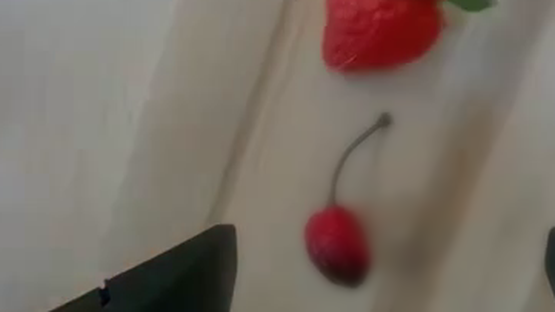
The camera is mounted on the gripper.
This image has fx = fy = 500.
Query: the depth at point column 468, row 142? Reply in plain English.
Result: Approximately 140 mm.
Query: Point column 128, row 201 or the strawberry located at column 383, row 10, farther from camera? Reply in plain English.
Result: Point column 128, row 201 sits farther back.
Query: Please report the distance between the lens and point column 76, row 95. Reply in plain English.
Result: Roughly 162 mm from the viewpoint.
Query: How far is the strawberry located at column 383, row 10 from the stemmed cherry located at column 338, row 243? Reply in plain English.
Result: roughly 61 mm
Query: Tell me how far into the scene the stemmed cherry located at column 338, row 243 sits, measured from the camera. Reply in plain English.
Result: I'd say 132 mm.
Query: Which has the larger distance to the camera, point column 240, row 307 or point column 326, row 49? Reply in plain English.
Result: Point column 240, row 307 is deeper.
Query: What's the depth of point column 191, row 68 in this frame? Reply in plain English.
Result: 154 mm.
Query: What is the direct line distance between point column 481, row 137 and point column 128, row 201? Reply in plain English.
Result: It comes to 109 mm.
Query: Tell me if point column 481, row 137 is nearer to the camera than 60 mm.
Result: no
